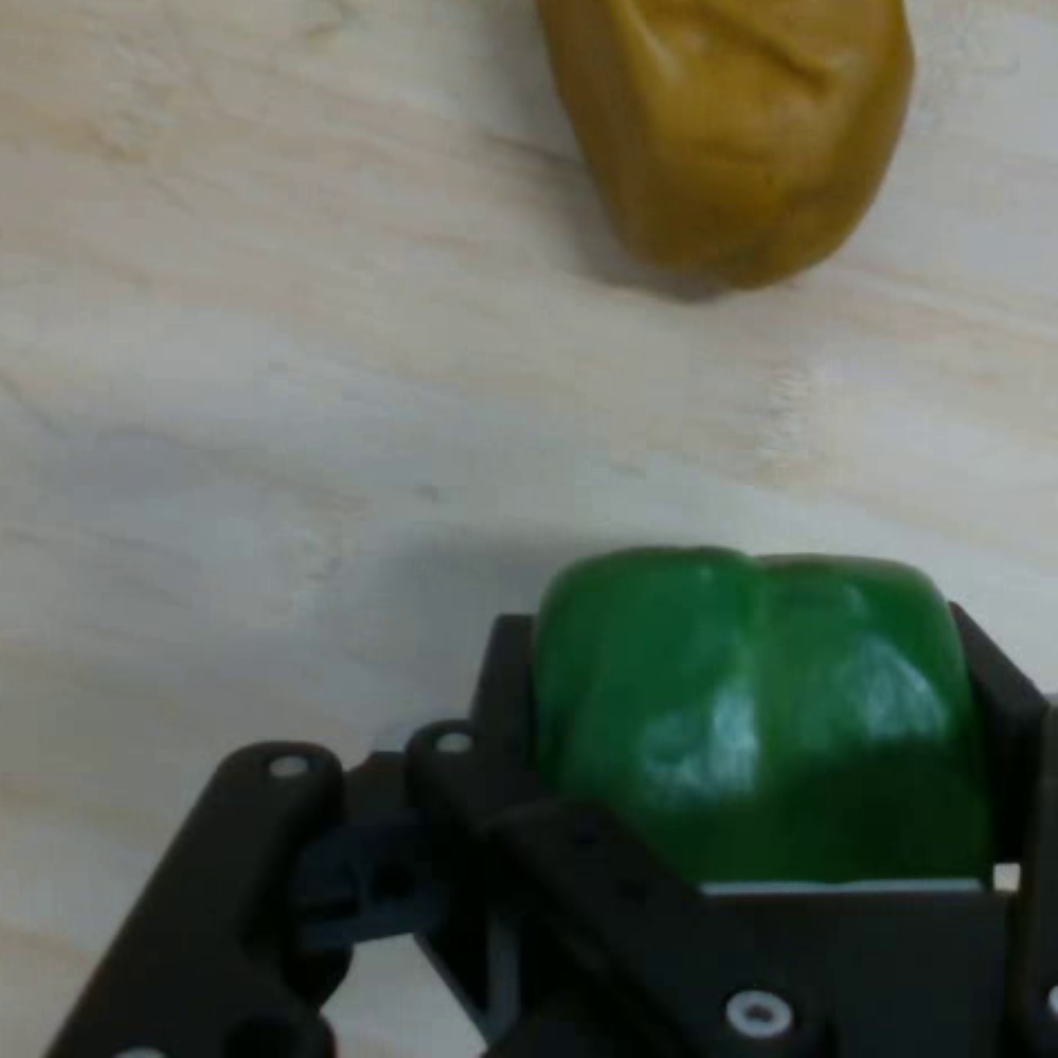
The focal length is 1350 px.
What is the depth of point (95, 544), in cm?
25.5
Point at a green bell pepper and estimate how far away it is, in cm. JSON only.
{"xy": [761, 710], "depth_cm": 15.6}
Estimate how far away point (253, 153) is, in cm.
25.5
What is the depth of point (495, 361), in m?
0.253
